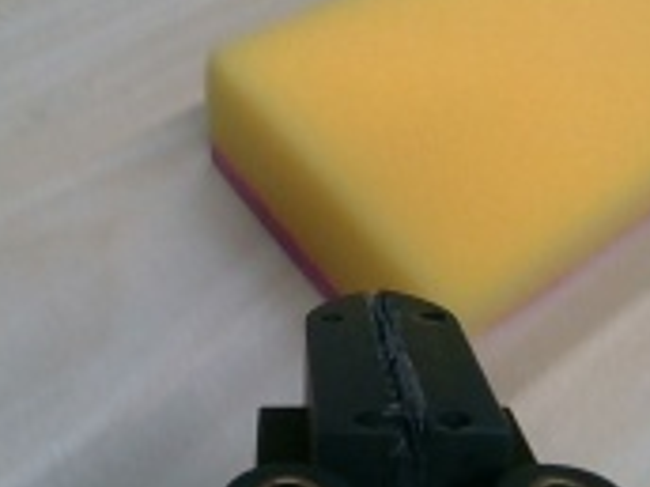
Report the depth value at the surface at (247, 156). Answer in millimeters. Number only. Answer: 163
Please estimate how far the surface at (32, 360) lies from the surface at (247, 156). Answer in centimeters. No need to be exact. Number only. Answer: 6
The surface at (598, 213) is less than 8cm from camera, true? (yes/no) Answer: no
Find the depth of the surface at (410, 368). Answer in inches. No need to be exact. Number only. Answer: 3
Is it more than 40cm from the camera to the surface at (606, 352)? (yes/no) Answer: no
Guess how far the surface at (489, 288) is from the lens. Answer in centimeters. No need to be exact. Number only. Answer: 14
